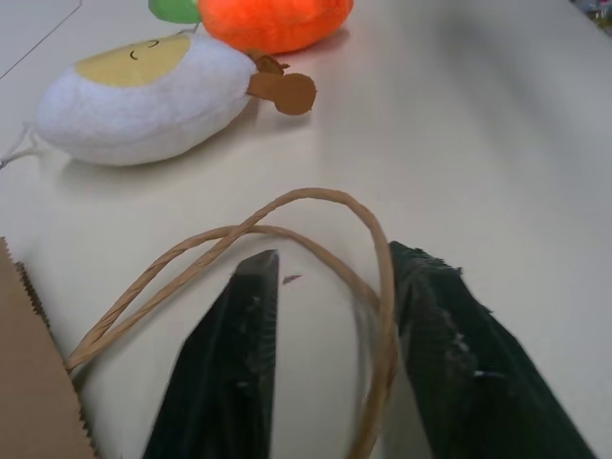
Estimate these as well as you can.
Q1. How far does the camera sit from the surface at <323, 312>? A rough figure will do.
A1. 12 cm, roughly.

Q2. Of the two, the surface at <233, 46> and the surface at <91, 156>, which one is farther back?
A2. That's the surface at <233, 46>.

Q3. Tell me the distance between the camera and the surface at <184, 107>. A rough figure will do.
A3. Approximately 16 cm.

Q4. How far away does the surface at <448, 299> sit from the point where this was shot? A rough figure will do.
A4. Estimated at 7 cm.

